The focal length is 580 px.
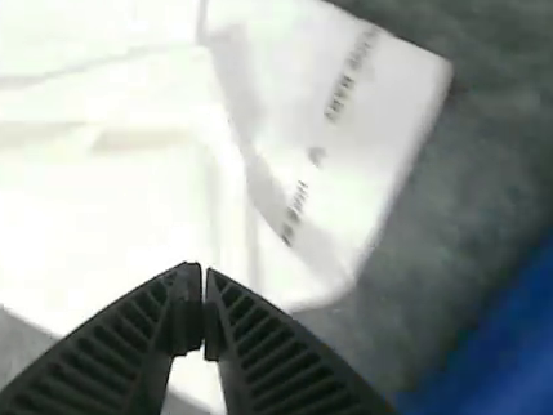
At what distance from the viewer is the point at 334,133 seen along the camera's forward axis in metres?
0.159

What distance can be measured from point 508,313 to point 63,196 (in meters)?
0.137

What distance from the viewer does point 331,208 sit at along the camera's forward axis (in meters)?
0.167

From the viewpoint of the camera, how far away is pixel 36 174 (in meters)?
0.161

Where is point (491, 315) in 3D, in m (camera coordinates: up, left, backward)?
(-0.034, -0.068, -0.190)

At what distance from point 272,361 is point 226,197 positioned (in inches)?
2.70

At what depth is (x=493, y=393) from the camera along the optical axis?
17.5 cm

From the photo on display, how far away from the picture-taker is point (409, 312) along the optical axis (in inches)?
7.95

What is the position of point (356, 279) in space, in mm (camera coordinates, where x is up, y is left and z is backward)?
(-24, -27, -197)

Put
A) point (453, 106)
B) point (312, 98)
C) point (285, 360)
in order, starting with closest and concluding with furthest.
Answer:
point (285, 360), point (312, 98), point (453, 106)

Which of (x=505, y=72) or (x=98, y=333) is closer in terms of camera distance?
(x=98, y=333)

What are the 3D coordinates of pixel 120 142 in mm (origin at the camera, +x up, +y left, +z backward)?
(18, 44, -160)

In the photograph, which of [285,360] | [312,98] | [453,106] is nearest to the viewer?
[285,360]

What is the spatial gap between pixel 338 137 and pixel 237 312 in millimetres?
63

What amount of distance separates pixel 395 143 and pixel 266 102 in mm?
37

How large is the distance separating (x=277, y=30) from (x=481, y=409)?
0.124m

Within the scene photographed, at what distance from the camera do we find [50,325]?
0.181m

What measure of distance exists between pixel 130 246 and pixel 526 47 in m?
0.129

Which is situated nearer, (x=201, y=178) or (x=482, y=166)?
(x=201, y=178)

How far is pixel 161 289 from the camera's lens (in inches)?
4.81

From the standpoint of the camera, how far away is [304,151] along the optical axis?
16.1 centimetres

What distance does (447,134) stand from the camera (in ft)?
0.594

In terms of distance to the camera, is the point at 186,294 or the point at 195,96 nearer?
the point at 186,294
